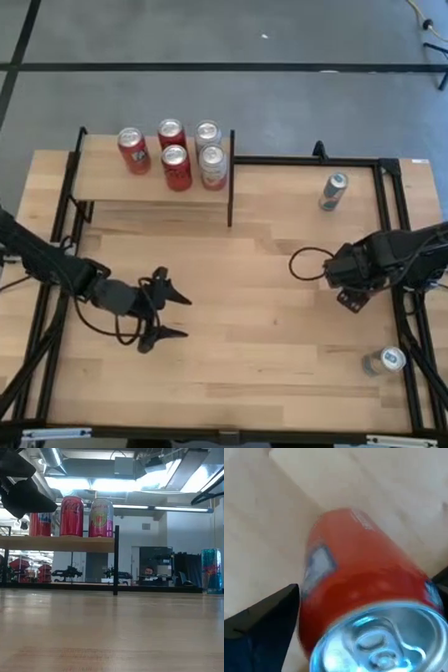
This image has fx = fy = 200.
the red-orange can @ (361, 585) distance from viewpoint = 3 inches.
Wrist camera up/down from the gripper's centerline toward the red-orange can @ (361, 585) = Up.
